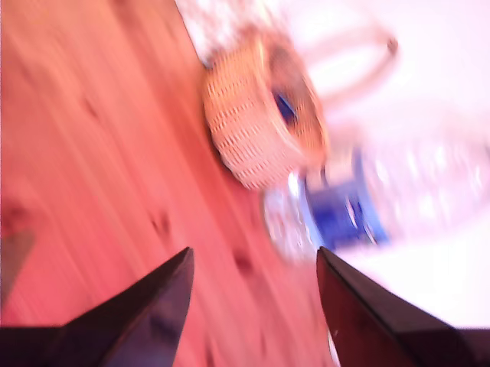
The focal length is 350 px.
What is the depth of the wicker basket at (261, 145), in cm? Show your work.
True span ≈ 18.4 cm
Opposite edges: (234, 50), (289, 172)
Apparent span = √((289 - 234)² + (172 - 50)²) = 134 px
Distance = focal length × true span / apparent span = 350 × 18.4 / 134 = 48.1 cm
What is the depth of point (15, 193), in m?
0.279
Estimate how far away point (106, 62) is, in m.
0.397
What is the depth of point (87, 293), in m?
0.301
